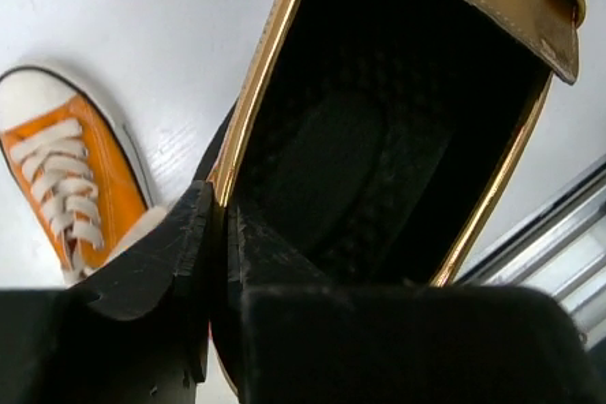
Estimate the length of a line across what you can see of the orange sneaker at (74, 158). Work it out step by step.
Physical span ≈ 8.4 cm
Endpoints: (20, 187), (127, 132)
Apparent span = √((127 - 20)² + (187 - 132)²) = 120 px
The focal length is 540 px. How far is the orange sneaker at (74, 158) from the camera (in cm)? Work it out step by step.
Depth = focal length × physical span / apparent span = 540 × 8.4 / 120 = 37.8 cm
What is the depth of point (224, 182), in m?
0.125
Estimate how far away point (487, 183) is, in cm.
14.5
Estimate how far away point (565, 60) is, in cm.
13.2
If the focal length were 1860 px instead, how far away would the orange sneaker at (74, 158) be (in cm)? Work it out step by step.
Depth = focal length × physical span / apparent span = 1860 × 8.4 / 120 = 130.2 cm
